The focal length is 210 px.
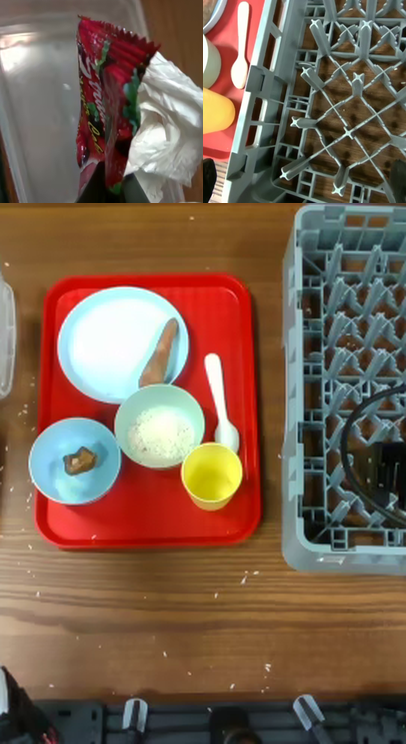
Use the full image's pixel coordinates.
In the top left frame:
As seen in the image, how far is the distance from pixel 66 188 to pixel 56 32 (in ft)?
0.78

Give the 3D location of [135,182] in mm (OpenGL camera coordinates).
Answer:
(12, -28, -72)

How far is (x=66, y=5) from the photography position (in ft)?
1.15

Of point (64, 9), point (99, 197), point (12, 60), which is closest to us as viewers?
point (99, 197)

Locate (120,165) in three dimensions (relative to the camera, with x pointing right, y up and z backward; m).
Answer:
(0.006, -0.021, -0.070)

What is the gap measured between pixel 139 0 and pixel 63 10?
6.16 inches

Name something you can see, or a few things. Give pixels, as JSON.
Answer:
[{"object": "red snack wrapper", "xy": [104, 91]}, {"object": "crumpled white napkin", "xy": [174, 130]}, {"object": "clear tub", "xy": [36, 64]}]

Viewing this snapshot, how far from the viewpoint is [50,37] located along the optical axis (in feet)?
1.09

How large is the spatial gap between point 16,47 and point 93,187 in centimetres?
29.4

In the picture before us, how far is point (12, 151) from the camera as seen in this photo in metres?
0.30

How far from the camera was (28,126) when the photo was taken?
12.23 inches

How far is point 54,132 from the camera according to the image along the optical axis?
12.70 inches

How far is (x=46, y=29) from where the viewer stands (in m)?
0.33

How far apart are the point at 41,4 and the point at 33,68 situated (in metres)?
0.10

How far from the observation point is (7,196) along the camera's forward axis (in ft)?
0.96

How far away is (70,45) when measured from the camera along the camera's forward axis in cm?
34.3

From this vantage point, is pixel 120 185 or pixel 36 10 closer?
pixel 120 185

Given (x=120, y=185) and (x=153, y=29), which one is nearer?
(x=120, y=185)
